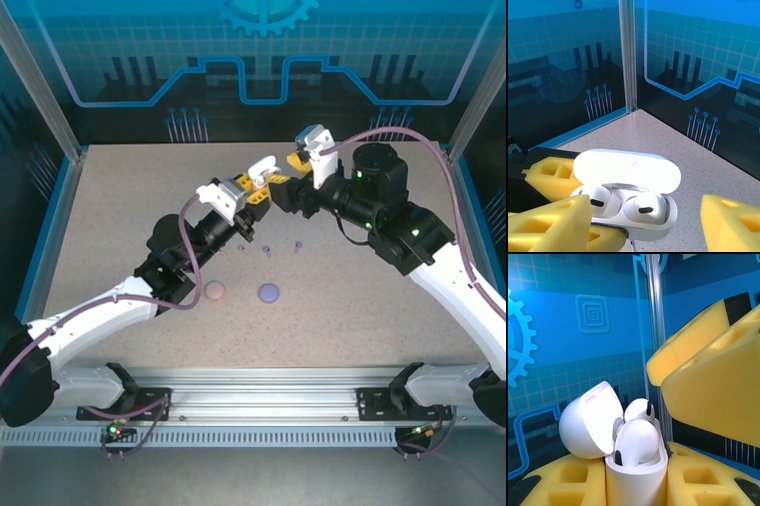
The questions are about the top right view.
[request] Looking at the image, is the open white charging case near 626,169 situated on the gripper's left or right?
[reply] left
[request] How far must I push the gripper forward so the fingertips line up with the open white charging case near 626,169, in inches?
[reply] about 0.9 inches
